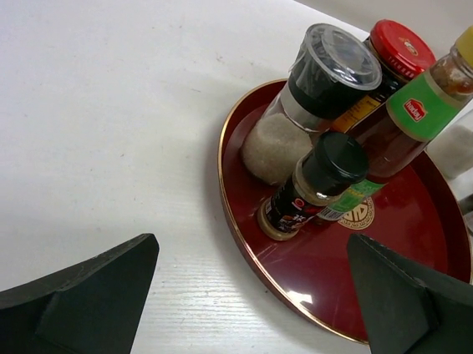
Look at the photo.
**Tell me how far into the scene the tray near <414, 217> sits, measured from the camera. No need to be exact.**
0.38 m

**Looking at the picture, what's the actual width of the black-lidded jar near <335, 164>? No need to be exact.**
0.03 m

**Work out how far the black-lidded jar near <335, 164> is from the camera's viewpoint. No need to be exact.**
0.20 m

